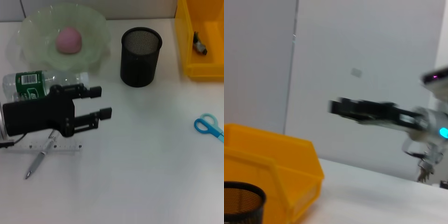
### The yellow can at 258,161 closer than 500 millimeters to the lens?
Yes

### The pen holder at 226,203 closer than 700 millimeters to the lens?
Yes

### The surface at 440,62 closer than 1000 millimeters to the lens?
No

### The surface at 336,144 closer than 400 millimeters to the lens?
No

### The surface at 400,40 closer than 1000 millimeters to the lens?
Yes

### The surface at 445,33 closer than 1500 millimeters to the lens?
No

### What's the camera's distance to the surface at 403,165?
786 millimeters

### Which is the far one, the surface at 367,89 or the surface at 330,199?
The surface at 367,89

